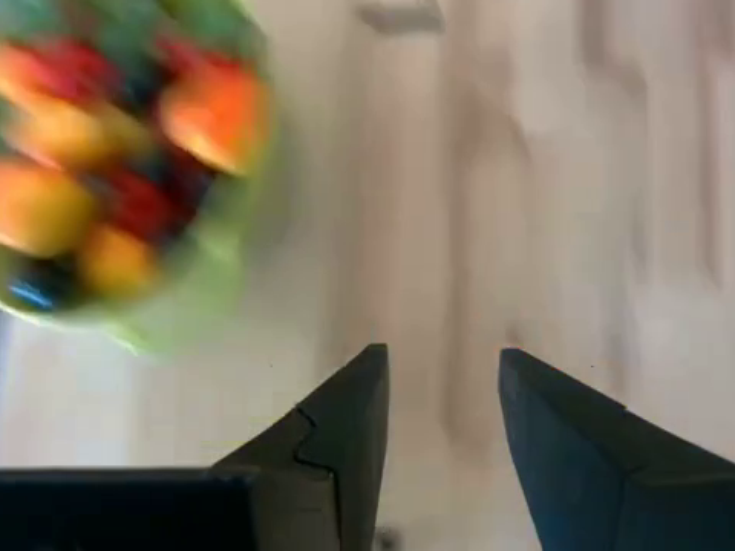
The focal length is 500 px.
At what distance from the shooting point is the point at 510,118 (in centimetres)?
35.7

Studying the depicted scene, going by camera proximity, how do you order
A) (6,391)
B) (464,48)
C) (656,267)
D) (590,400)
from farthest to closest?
(6,391) → (464,48) → (656,267) → (590,400)

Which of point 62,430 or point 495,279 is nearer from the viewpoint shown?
point 495,279

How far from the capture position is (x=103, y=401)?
43.4 cm

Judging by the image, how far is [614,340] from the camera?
309mm

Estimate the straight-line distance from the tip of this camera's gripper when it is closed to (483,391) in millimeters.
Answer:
239

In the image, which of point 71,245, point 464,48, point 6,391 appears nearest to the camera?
point 71,245

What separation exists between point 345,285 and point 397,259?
0.146 ft

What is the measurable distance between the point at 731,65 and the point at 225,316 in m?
0.407

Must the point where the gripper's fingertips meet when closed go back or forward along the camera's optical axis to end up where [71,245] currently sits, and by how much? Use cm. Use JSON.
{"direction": "forward", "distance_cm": 9.2}

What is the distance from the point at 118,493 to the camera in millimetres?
36

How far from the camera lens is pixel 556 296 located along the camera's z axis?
0.326m

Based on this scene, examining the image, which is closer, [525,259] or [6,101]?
[6,101]

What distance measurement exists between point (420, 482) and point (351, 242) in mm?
180

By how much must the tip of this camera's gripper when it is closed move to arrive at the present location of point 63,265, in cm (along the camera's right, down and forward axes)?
(-13.7, -2.4, 9.4)

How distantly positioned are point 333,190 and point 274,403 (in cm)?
17.0

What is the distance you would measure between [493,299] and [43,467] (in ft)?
1.347

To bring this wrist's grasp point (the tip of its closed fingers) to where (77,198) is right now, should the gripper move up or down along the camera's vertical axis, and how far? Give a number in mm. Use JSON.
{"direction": "up", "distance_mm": 50}

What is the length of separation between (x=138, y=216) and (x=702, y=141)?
336 mm

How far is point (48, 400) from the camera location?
45.4 centimetres

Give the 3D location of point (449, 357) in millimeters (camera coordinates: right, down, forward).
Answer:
(58, 57, 343)

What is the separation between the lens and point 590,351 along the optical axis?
0.313 metres

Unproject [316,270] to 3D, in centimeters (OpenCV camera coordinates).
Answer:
(-3.9, -0.4, 38.8)

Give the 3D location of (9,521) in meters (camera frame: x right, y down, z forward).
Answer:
(-0.026, 0.018, 0.038)

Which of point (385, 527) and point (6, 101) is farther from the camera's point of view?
point (385, 527)

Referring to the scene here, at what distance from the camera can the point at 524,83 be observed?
1.175 feet

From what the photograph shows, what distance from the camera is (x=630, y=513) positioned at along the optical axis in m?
0.055
